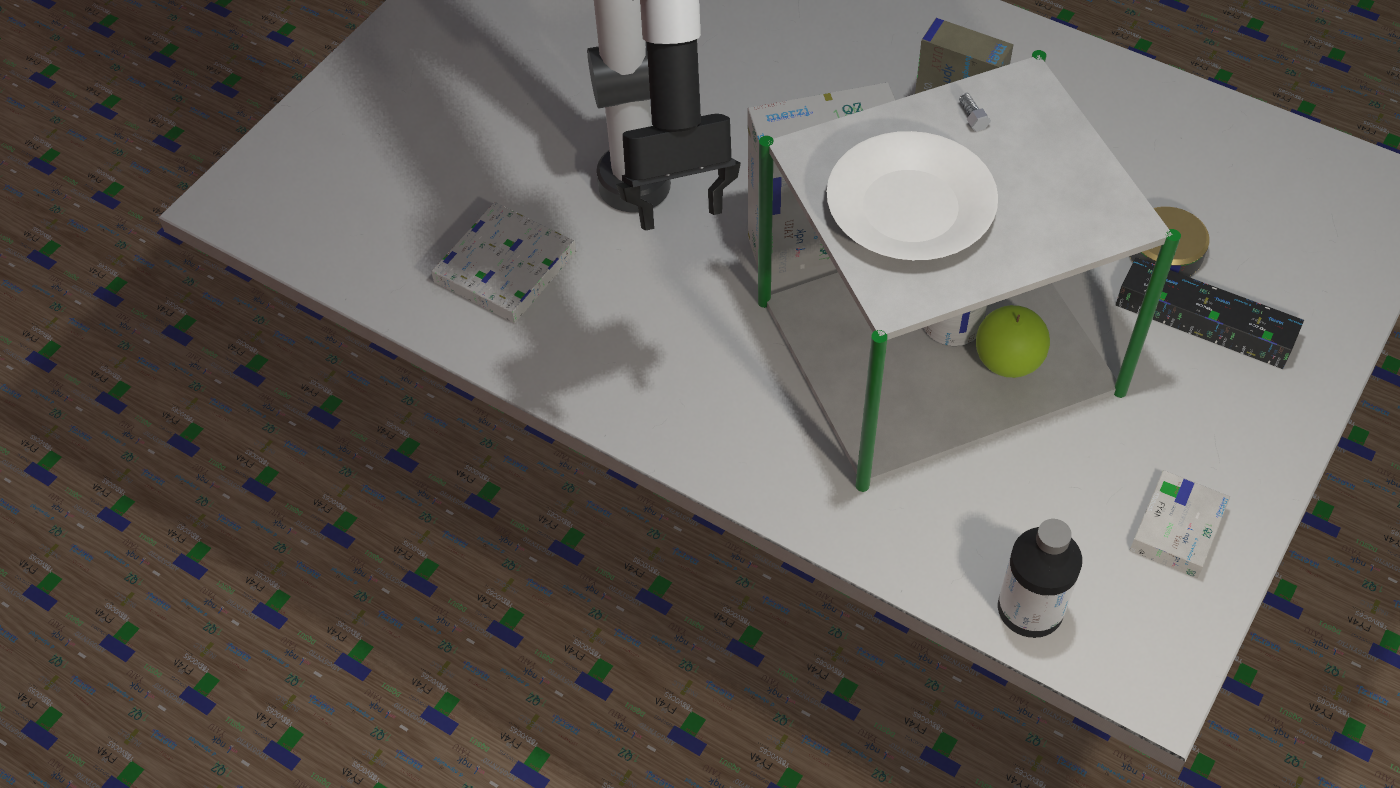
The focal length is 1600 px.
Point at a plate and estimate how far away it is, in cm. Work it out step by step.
Location: (912, 195)
Edges: (827, 195), (997, 195)
Apparent span = 997 - 827 = 170 px
Actual span ~ 16.0 cm
Depth = focal length * actual span / apparent span = 1600 * 16.0 / 170 = 150.6 cm
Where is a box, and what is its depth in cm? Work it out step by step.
Location: (1180, 524)
Edges: (1146, 509), (1214, 537)
Apparent span = sqrt((1214 - 1146)**2 + (537 - 509)**2) = 74 px
Actual span ~ 7.1 cm
Depth = focal length * actual span / apparent span = 1600 * 7.1 / 74 = 153.5 cm
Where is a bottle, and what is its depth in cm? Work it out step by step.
Location: (1040, 579)
Edges: (1007, 566), (1073, 588)
Apparent span = sqrt((1073 - 1007)**2 + (588 - 566)**2) = 70 px
Actual span ~ 6.3 cm
Depth = focal length * actual span / apparent span = 1600 * 6.3 / 70 = 144.0 cm
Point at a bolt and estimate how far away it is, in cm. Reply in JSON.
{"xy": [974, 113], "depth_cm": 156.9}
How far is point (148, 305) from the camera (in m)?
2.705
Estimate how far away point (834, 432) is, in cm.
169.5
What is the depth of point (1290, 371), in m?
1.726
